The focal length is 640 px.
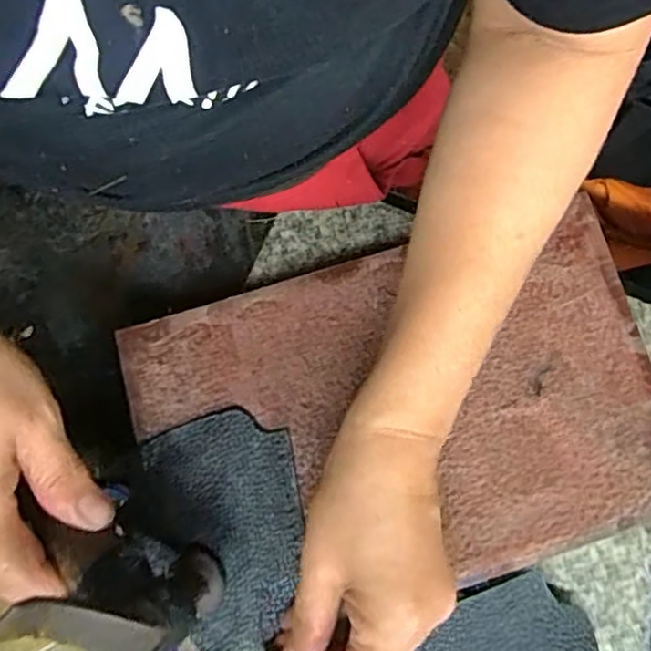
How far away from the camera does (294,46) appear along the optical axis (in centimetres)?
20.9

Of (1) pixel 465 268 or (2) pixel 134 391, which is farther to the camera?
(2) pixel 134 391

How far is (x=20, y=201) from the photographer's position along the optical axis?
1.423 ft

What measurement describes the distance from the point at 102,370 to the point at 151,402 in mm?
60

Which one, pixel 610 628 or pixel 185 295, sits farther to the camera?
pixel 185 295

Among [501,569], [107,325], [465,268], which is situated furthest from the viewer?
[107,325]

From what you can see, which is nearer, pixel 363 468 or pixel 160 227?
pixel 363 468

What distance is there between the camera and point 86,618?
0.27 m

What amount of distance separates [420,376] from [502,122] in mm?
120

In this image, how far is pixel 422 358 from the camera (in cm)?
28.9

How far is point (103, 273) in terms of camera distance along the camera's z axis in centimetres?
42.3

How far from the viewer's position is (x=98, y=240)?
425 millimetres

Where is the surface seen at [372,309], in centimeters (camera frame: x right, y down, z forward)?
(2.8, -1.1, 36.4)

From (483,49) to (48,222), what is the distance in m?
0.30

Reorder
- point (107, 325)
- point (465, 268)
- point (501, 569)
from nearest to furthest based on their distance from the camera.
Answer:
point (465, 268) → point (501, 569) → point (107, 325)

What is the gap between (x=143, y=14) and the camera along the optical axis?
0.21m

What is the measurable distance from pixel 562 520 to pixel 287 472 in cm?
14.6

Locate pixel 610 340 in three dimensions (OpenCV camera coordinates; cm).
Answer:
(16.0, 0.8, 34.6)

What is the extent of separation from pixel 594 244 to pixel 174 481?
26.5 cm

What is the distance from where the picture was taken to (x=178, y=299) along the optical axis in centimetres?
41.7

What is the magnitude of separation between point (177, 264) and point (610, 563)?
1.009 feet

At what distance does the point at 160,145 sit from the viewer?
28.5cm

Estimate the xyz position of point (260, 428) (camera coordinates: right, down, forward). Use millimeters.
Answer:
(-32, 52, 361)
